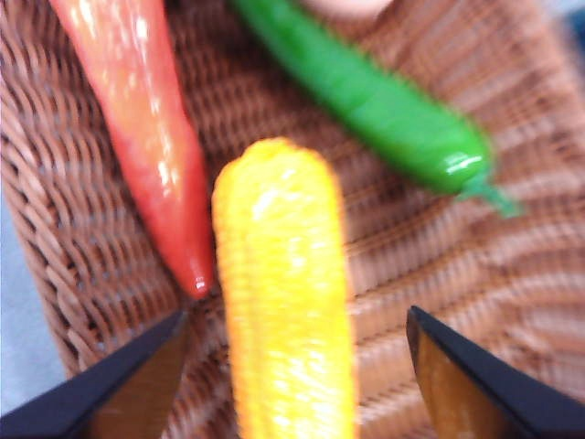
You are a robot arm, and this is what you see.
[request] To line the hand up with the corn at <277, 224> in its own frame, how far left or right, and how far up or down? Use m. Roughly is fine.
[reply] The sideways and vertical offset from the gripper's axis to the corn at <277, 224> is 0.01 m left and 0.02 m up.
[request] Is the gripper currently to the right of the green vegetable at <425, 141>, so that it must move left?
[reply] no
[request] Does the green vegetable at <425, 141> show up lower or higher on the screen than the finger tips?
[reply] The green vegetable at <425, 141> is higher in the picture.
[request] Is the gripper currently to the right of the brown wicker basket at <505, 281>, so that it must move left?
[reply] no
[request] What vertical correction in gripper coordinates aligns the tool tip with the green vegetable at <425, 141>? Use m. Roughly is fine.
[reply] The up/down offset of the green vegetable at <425, 141> from the tool axis, in the end effector's frame, is 0.04 m up.
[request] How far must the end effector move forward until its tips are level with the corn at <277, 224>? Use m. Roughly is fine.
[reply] In the pointing direction, the distance still to close between the jaws and the corn at <277, 224> is 0.03 m.
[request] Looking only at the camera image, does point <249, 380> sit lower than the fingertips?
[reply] Yes.
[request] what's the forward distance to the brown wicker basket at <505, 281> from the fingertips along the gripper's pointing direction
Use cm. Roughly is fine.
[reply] Projected onto the approach axis, the distance from the fingertips to the brown wicker basket at <505, 281> comes to 6 cm.
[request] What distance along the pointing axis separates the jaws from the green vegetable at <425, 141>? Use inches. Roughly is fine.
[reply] The forward distance from the fingertips along the gripper's axis to the green vegetable at <425, 141> is 2 in.
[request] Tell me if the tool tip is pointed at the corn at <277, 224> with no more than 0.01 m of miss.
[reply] no
